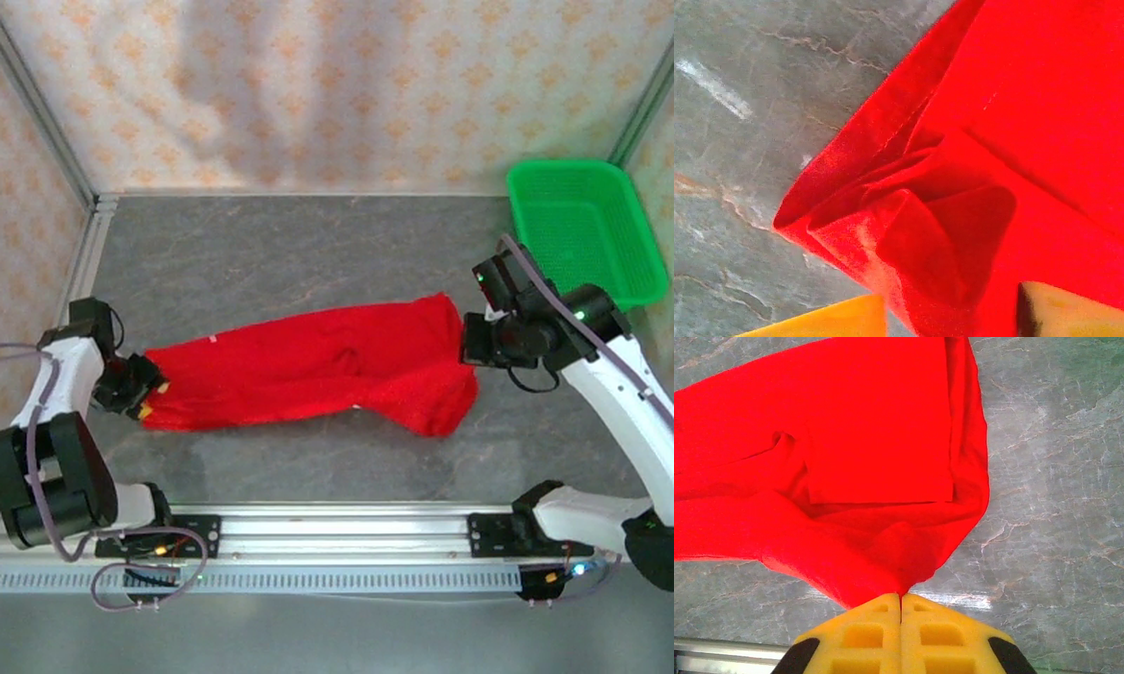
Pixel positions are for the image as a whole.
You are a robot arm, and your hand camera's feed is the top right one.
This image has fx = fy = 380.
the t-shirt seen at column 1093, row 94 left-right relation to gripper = Right
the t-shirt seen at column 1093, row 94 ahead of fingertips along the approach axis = 5.2 centimetres
